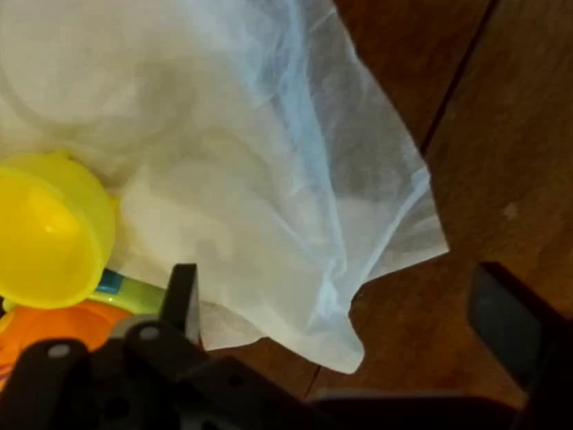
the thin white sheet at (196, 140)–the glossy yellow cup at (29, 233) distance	3.0 in
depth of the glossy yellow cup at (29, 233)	7.4 in
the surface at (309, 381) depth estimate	11.1 in
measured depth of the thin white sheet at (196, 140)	7.0 in
